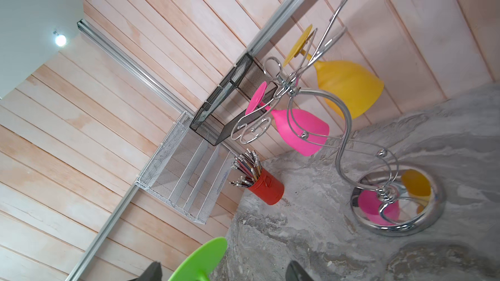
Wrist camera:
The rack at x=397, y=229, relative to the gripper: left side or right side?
That's right.
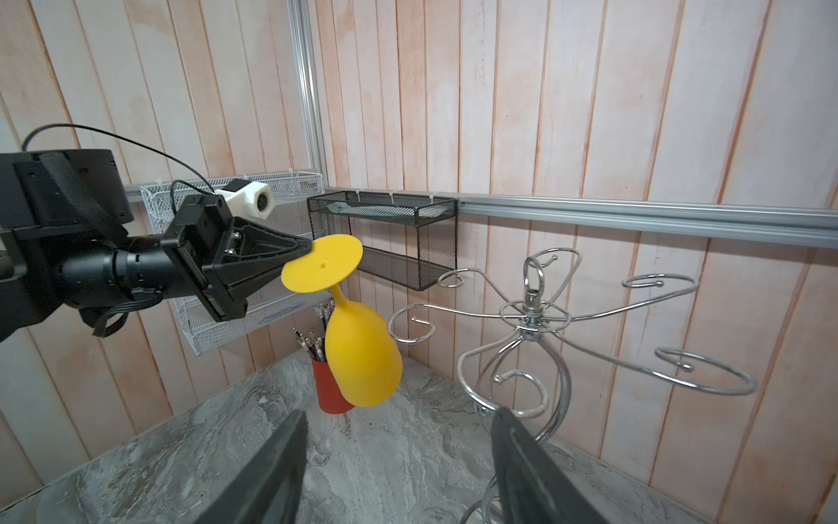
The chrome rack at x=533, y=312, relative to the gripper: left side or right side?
That's right.
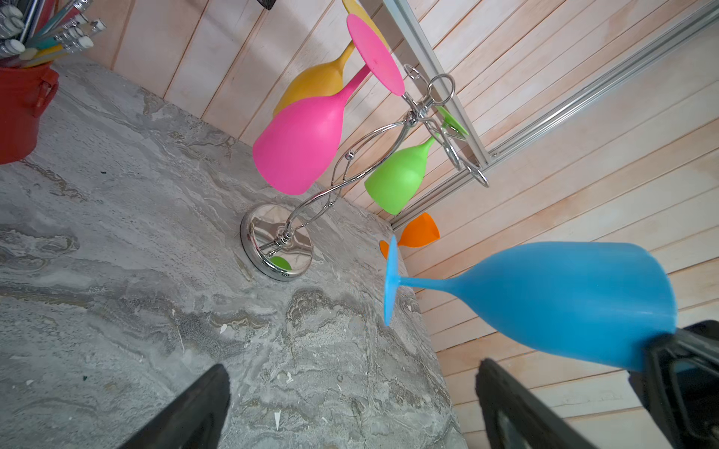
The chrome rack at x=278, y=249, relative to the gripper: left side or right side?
That's left.
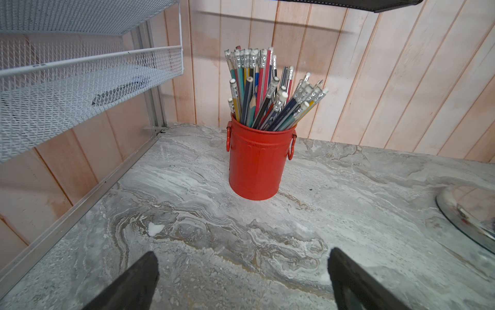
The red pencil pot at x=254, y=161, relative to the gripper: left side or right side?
That's right.
